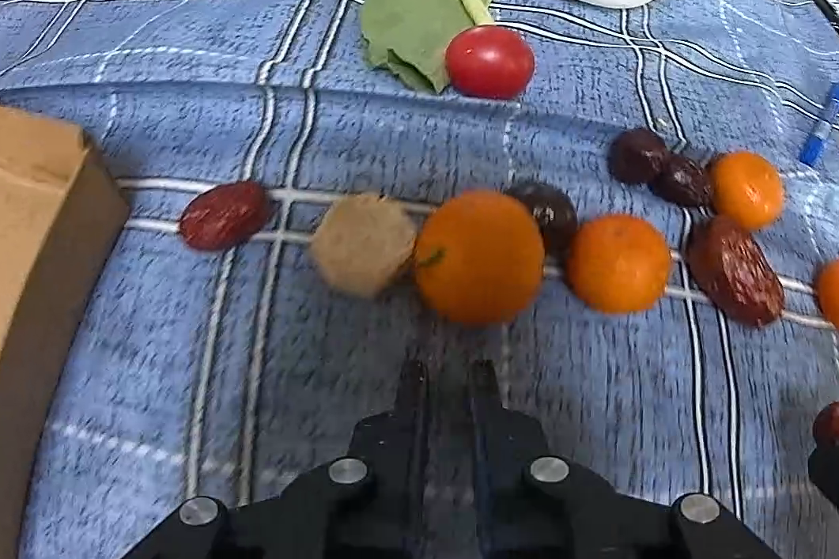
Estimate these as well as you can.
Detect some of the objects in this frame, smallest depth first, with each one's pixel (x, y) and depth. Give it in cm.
1. orange fruit: [478, 258]; 12.0 cm
2. beige mushroom piece: [363, 242]; 13.0 cm
3. orange fruit: [616, 263]; 13.2 cm
4. dried red date: [225, 216]; 13.3 cm
5. dried red date: [726, 262]; 14.6 cm
6. orange fruit: [748, 190]; 16.2 cm
7. red cherry tomato: [493, 62]; 16.4 cm
8. dried red date: [683, 182]; 16.5 cm

